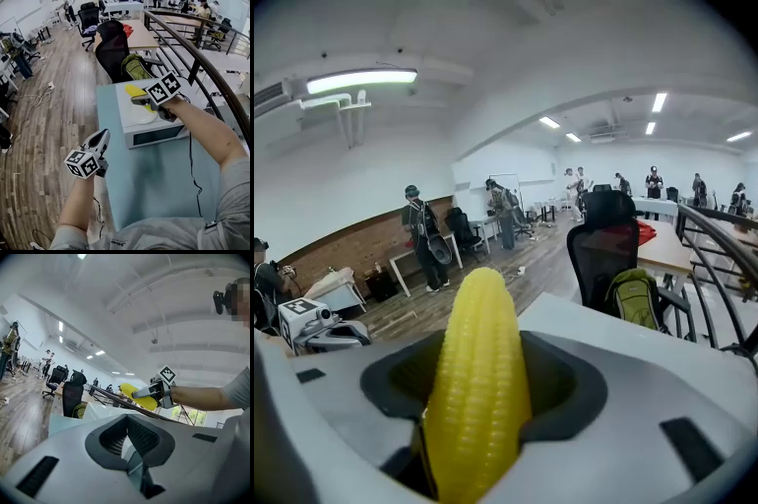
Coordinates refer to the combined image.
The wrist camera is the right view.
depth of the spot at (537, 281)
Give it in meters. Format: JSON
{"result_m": 2.065}

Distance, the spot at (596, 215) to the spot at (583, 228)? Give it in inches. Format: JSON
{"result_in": 3.3}

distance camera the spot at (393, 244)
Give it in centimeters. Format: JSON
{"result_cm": 233.9}

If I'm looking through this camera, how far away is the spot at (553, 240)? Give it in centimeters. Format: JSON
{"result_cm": 340.1}

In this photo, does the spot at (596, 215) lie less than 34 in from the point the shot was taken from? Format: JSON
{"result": true}

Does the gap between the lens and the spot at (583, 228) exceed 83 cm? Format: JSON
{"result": false}

